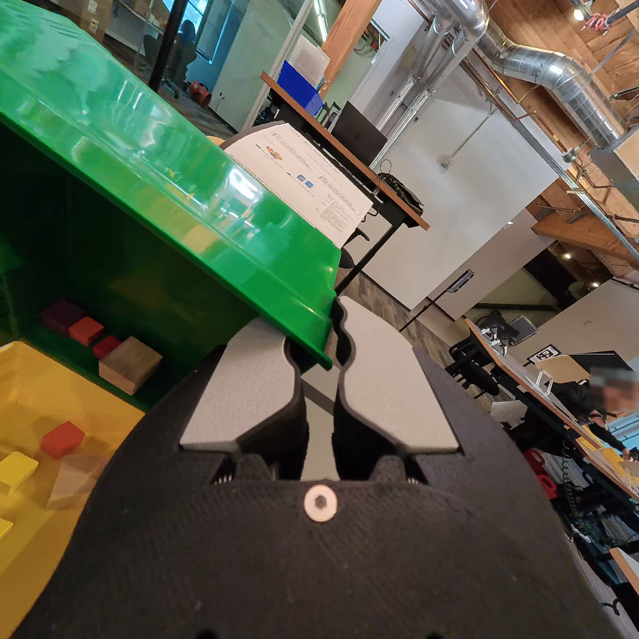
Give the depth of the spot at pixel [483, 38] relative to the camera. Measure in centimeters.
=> 254 cm.
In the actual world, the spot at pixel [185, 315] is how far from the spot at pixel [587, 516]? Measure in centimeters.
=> approx 477 cm
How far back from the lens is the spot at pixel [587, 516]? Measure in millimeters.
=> Estimated at 3037 mm.
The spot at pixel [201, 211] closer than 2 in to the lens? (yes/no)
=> no
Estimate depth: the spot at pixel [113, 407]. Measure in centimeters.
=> About 33 cm.
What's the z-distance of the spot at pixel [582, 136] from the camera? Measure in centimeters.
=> It's 317 cm away.
